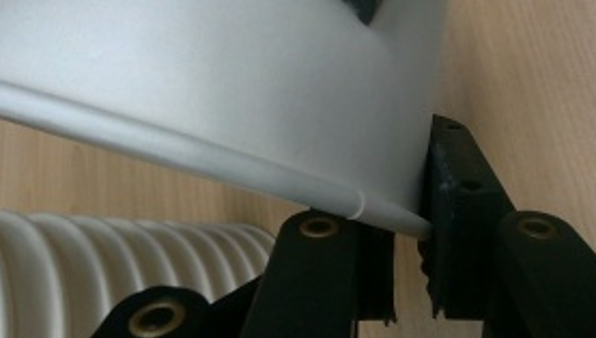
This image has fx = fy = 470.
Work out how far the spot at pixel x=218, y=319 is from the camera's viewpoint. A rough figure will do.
~67 mm.

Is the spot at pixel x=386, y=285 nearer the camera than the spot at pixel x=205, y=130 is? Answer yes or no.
No.

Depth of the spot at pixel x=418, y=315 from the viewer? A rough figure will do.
~179 mm.

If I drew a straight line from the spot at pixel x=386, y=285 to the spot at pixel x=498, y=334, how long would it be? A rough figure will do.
~20 mm.

